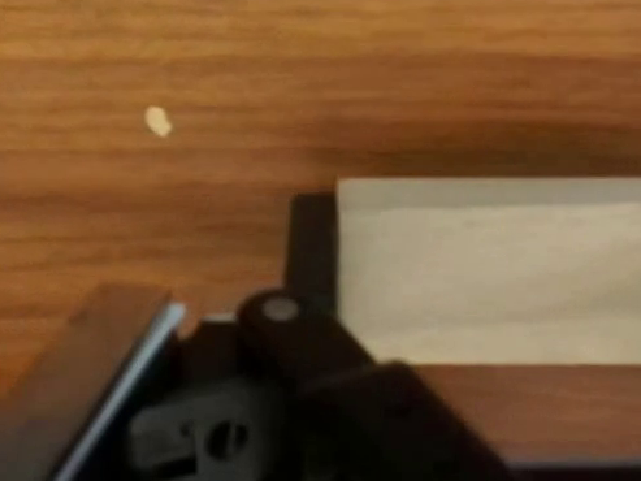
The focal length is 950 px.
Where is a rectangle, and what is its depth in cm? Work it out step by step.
Location: (524, 272)
Endpoints: (524, 178), (524, 364)
Size in the image = 364 − 178 = 186 px
Real size ≈ 3.1 cm
Depth = focal length × real size / size in the image = 950 × 3.1 / 186 = 15.8 cm
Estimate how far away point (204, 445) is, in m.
0.115
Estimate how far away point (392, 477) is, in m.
0.085
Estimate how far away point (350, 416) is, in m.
0.092
